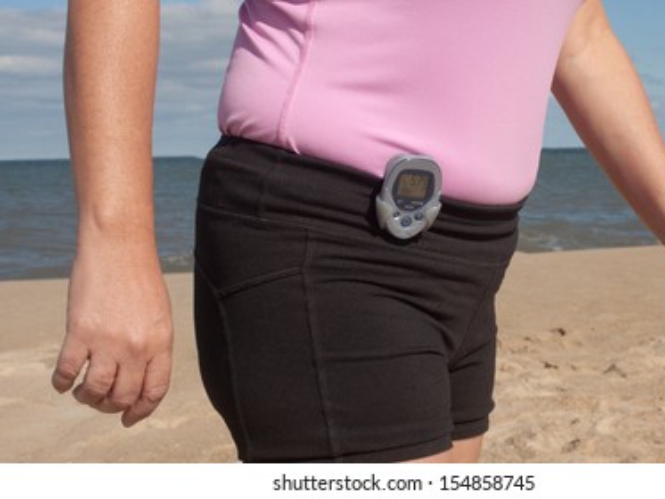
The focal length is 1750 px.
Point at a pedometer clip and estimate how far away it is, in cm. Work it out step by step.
Location: (409, 195)
Edge pixels: (398, 237), (419, 155)
Span in the image = √((419 - 398)² + (237 - 155)²) = 85 px
Actual span ≈ 7.5 cm
Depth = focal length · actual span / span in the image = 1750 · 7.5 / 85 = 154.4 cm
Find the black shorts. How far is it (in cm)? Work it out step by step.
Location: (341, 312)
Edge pixels: (198, 202), (487, 423)
Span in the image = √((487 - 198)² + (423 - 202)²) = 364 px
Actual span ≈ 32.1 cm
Depth = focal length · actual span / span in the image = 1750 · 32.1 / 364 = 154.3 cm
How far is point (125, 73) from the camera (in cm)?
149.0
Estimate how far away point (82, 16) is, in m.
1.50
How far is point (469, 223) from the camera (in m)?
1.62
